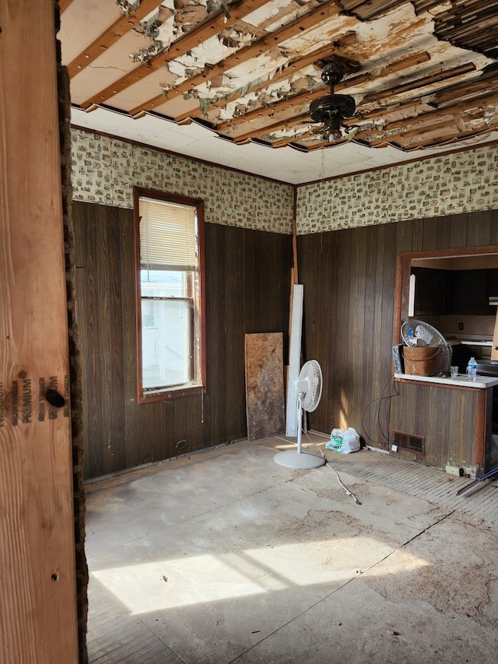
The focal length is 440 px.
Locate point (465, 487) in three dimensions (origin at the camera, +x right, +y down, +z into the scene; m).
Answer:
(1.90, 1.37, 3.85)

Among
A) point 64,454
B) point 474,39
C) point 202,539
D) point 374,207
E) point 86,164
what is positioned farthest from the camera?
point 374,207

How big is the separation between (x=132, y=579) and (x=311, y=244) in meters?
4.10

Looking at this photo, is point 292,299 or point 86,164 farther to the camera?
point 292,299

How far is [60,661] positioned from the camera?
738 mm

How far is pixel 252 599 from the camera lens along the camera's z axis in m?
2.42

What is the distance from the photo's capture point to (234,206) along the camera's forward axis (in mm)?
4961

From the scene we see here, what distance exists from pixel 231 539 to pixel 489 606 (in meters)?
1.56

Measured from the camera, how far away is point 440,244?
4344mm

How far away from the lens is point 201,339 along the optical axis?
4.68 m

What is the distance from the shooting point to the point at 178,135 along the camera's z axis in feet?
12.8

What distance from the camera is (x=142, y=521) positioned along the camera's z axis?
10.6 ft

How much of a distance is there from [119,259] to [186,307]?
2.94ft

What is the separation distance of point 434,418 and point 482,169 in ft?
7.89

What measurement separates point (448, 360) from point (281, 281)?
2.15 metres

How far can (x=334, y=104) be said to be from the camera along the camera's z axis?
9.02 ft

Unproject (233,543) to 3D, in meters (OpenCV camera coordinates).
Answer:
(-0.10, 1.43, 2.95)

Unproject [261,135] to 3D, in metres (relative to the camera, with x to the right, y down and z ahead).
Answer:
(0.10, -1.71, 3.81)

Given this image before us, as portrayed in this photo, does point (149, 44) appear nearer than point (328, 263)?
Yes

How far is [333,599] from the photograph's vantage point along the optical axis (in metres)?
2.42

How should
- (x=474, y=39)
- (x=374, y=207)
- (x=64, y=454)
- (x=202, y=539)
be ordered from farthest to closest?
1. (x=374, y=207)
2. (x=202, y=539)
3. (x=474, y=39)
4. (x=64, y=454)

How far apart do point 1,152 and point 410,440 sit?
4.62 meters
